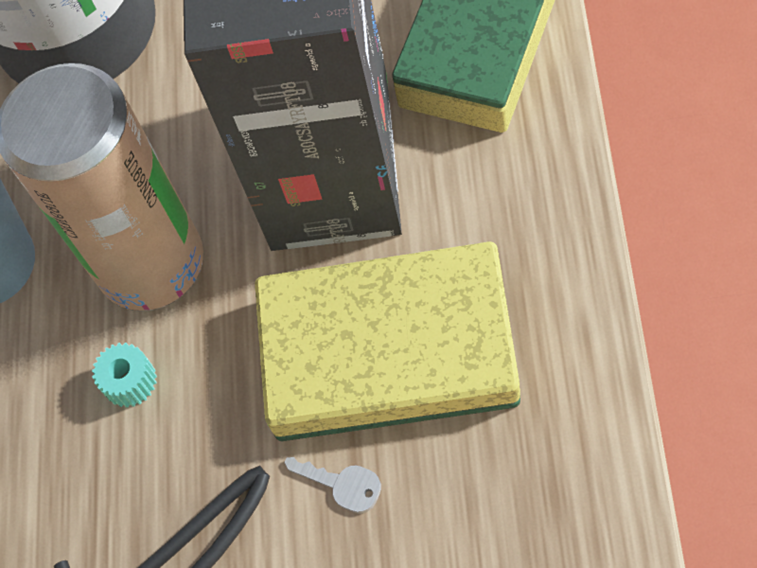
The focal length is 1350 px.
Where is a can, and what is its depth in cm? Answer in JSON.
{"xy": [100, 185], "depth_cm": 52.7}
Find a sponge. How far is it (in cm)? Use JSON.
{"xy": [385, 342], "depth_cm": 58.5}
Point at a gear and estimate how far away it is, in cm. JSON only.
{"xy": [122, 364], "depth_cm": 61.3}
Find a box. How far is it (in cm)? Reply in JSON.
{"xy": [300, 114], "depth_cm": 53.2}
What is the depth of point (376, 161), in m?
0.570
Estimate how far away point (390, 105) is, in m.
0.664
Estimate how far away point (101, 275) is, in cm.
59.8
